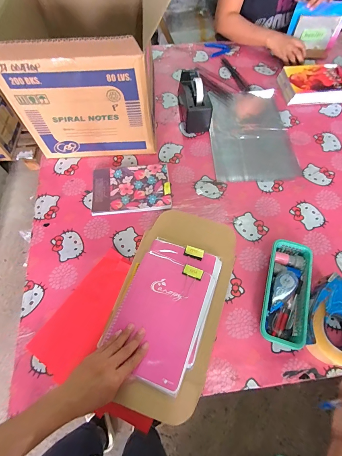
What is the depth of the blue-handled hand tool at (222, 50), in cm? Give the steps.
Opposite edges: (204, 47), (237, 47)
Physical size parallel to the image plane ~ 13.5 cm
Apparent size = 237 - 204 = 33 px
Focal length ~ 250 px
Distance = focal length * physical size / apparent size = 250 * 13.5 / 33 = 102.3 cm
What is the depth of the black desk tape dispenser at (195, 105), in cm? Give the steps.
Opposite edges: (191, 69), (198, 134)
Physical size parallel to the image plane ~ 20.5 cm
Apparent size = sqrt((198 - 191)**2 + (134 - 69)**2) = 65 px
Distance = focal length * physical size / apparent size = 250 * 20.5 / 65 = 78.8 cm
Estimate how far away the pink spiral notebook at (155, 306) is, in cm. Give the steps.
Opposite edges: (199, 249), (134, 377)
Physical size parallel to the image plane ~ 27.9 cm
Apparent size = sqrt((199 - 134)**2 + (377 - 249)**2) = 144 px
Distance = focal length * physical size / apparent size = 250 * 27.9 / 144 = 48.4 cm
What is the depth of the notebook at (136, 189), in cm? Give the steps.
Opposite edges: (92, 193), (170, 185)
Physical size parallel to the image plane ~ 22.0 cm
Apparent size = sqrt((170 - 92)**2 + (193 - 185)**2) = 78 px
Distance = focal length * physical size / apparent size = 250 * 22.0 / 78 = 70.5 cm
